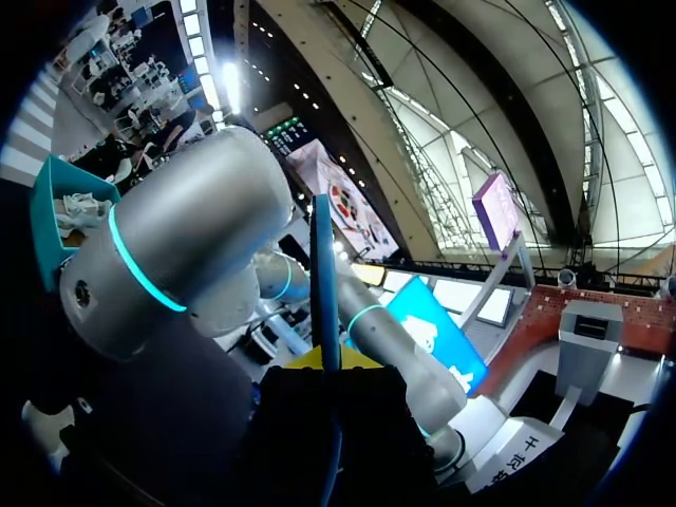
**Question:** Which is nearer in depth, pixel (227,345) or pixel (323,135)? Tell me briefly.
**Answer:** Of pixel (227,345) and pixel (323,135), the lower depth value goes to pixel (227,345).

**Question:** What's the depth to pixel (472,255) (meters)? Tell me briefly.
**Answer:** Looking through the camera, pixel (472,255) is about 4.70 meters away.

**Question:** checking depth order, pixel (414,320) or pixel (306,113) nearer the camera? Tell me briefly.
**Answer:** In the depth comparison of pixel (414,320) and pixel (306,113), the closer one is pixel (414,320).

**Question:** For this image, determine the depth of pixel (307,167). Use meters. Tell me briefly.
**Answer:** Measured from the camera, pixel (307,167) is 6.14 meters away.

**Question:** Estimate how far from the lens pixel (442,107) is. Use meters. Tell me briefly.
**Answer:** The distance between the lens and pixel (442,107) is 3.82 meters.

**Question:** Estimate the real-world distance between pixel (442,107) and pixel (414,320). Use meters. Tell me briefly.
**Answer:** The real-world distance between pixel (442,107) and pixel (414,320) is approximately 4.99 meters.

